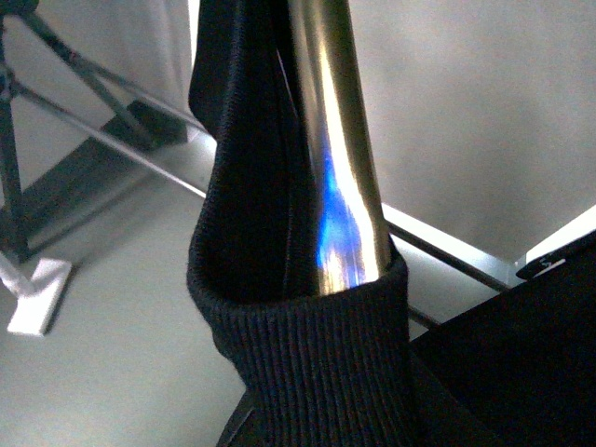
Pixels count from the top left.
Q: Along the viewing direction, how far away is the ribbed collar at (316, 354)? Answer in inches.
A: 2.4 inches
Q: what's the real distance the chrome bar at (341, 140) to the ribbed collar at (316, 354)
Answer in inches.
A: 1.8 inches
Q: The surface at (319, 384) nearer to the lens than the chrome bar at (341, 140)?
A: Yes
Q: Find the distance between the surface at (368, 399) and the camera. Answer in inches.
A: 2.4 inches
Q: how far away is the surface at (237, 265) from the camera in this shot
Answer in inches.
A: 2.9 inches
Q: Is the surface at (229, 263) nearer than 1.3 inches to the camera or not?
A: No
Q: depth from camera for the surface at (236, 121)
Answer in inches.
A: 3.2 inches
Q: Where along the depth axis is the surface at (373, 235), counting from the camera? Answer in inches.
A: 3.1 inches
